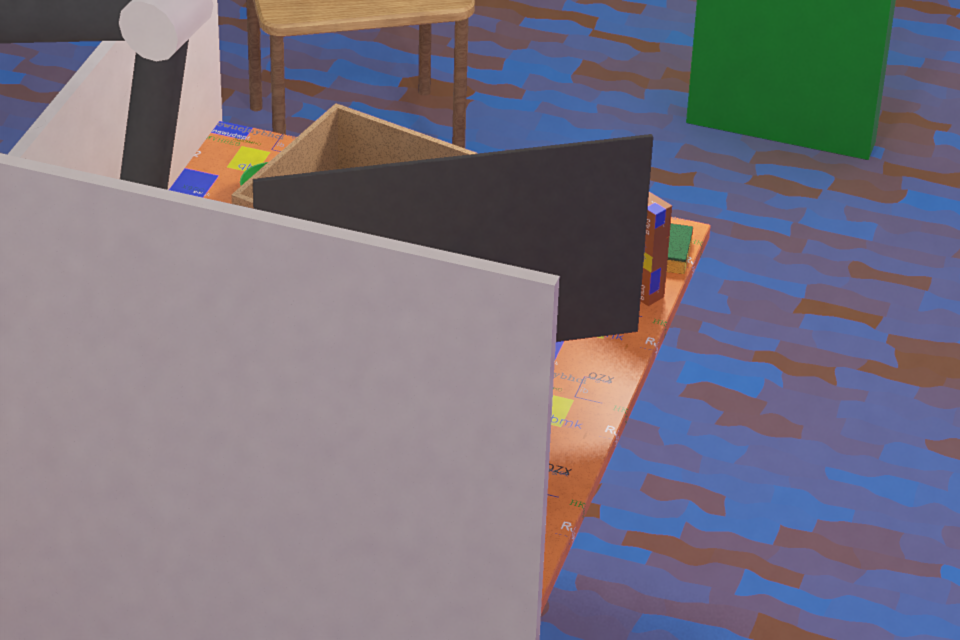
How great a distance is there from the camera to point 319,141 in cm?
428.3

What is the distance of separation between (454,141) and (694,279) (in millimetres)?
590

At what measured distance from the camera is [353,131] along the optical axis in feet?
14.140

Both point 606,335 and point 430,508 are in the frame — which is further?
point 606,335

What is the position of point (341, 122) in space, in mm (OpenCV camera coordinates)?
(-225, -320, 4313)

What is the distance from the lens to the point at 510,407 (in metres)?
3.393

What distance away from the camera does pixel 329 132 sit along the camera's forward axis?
4303mm

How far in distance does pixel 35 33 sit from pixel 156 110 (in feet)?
0.659

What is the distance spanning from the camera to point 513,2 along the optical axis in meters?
6.277

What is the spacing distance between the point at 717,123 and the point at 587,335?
79.26 inches

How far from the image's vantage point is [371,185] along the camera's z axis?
3.679 meters

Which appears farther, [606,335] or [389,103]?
[389,103]

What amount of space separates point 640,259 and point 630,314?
0.101 meters

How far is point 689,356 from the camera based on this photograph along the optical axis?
5252 millimetres

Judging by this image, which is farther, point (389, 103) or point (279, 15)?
point (389, 103)

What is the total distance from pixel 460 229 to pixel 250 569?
0.562 meters

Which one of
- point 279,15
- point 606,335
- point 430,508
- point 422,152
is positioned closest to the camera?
point 430,508

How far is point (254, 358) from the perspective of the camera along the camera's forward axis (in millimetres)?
3486

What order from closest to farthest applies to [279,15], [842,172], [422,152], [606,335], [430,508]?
[430,508]
[606,335]
[422,152]
[279,15]
[842,172]

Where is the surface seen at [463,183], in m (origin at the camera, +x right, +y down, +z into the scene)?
(-0.023, -0.191, 3.713)

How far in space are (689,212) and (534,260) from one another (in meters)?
1.847

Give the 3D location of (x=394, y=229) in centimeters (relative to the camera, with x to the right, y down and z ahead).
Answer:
(-12.0, -12.7, 373.5)

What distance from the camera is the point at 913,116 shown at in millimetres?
5940
